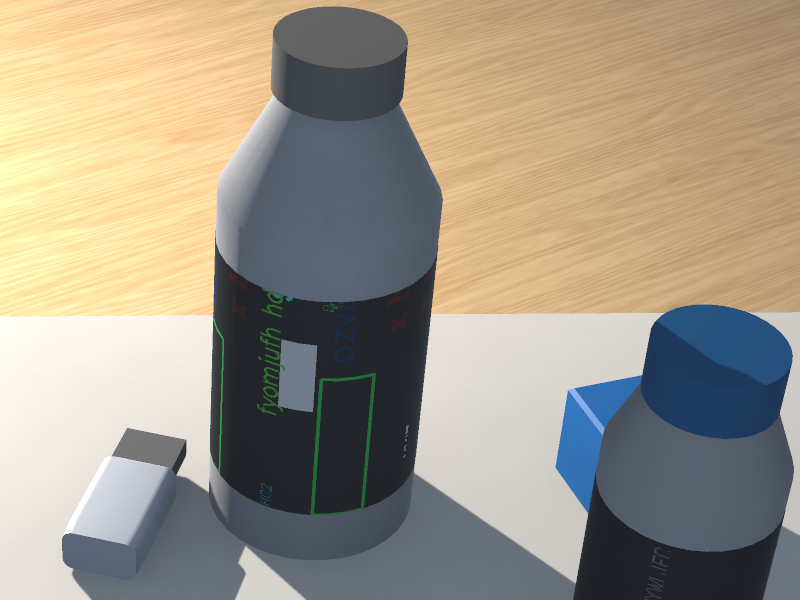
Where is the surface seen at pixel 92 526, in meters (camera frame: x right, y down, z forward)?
(-0.075, 0.055, 0.458)

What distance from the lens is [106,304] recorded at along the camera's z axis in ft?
3.637

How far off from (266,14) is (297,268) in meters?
1.038

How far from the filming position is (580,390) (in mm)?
491

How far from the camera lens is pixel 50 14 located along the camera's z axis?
1409 mm

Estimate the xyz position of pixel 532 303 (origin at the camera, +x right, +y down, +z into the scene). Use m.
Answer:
(0.080, 0.002, 1.144)

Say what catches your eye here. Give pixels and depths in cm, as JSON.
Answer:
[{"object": "plug", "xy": [124, 506], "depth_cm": 46.5}]

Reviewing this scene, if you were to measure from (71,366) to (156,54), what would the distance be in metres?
0.867

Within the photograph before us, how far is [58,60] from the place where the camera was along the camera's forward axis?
1351 millimetres

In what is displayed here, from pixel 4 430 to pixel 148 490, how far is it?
56 millimetres

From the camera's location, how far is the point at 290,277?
1.394 ft

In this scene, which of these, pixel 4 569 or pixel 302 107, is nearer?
pixel 302 107

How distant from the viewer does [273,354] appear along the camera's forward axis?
1.438 feet

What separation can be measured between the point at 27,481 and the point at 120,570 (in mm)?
45

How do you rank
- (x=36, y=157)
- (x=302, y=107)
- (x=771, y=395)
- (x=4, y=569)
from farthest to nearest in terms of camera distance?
(x=36, y=157)
(x=4, y=569)
(x=302, y=107)
(x=771, y=395)

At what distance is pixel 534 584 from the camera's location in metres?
0.471

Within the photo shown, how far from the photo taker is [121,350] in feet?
1.763

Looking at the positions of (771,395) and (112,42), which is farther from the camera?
(112,42)
